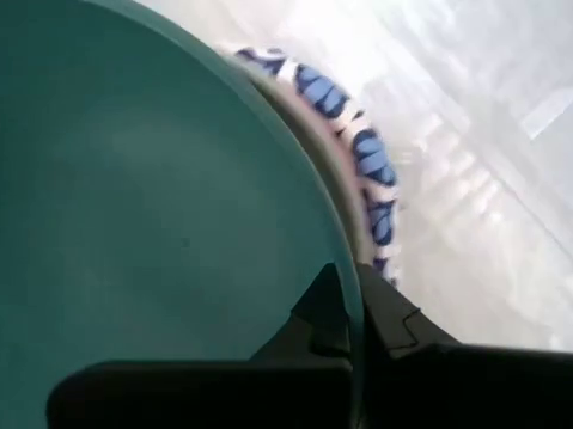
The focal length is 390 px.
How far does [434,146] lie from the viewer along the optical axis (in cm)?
22.9

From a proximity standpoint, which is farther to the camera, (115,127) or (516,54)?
(516,54)

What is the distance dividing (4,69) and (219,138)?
2.90 inches

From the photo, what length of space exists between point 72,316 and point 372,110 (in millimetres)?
186

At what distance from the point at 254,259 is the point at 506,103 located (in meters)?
0.182

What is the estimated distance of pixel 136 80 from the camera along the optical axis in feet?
0.397

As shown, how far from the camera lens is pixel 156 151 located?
0.133 metres

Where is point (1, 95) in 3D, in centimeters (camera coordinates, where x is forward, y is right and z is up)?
(13.2, -9.5, 4.0)

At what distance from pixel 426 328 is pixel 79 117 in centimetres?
12.8

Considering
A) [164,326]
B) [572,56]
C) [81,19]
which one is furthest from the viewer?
[572,56]

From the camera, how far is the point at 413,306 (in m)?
0.077

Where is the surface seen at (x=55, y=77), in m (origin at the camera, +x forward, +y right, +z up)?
(0.127, -0.074, 0.044)

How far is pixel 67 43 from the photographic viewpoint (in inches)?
4.68

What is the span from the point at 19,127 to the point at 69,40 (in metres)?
0.041

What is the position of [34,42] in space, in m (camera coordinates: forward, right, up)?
(0.121, -0.077, 0.053)

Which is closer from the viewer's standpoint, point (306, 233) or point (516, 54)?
point (306, 233)

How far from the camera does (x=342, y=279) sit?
90 mm

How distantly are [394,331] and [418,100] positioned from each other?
0.627 ft

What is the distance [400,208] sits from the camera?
237 mm

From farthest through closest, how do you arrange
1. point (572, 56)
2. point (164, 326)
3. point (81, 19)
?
point (572, 56) > point (164, 326) > point (81, 19)

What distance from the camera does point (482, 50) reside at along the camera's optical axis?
0.710 feet

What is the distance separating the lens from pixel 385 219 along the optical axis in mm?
184

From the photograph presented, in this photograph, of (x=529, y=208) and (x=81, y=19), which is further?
(x=529, y=208)
